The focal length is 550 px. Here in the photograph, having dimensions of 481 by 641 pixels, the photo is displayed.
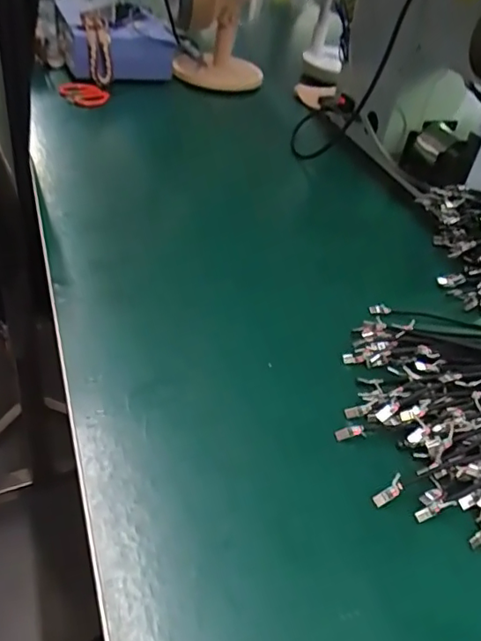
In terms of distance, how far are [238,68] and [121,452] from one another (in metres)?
0.959

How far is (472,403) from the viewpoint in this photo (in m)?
0.496

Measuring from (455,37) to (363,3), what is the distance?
0.194 meters

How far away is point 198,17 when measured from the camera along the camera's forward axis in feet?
3.470

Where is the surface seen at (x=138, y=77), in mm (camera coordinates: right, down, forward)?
(-197, -464, 1056)

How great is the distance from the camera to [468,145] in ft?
2.610

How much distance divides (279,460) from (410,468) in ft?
0.354

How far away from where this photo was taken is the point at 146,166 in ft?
3.676

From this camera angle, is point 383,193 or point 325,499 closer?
point 325,499

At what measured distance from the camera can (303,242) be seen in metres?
0.870

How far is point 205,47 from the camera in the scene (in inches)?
45.47

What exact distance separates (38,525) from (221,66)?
100.4 centimetres

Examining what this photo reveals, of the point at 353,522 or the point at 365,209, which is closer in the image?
the point at 353,522

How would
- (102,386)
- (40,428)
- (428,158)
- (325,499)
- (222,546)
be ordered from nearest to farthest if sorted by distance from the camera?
1. (222,546)
2. (325,499)
3. (102,386)
4. (428,158)
5. (40,428)

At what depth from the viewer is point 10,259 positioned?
1147 mm

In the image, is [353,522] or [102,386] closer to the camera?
[353,522]

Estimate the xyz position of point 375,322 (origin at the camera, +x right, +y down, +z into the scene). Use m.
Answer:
(0.141, 0.003, 0.585)

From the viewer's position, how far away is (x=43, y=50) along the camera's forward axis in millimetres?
1068

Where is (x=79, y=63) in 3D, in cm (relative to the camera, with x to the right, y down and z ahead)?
(-30.2, -47.8, 102.3)

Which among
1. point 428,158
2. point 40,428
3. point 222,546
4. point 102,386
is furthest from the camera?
point 40,428

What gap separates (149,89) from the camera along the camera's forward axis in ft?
3.443

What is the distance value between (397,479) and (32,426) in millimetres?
812

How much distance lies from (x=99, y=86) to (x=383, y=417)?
826 mm
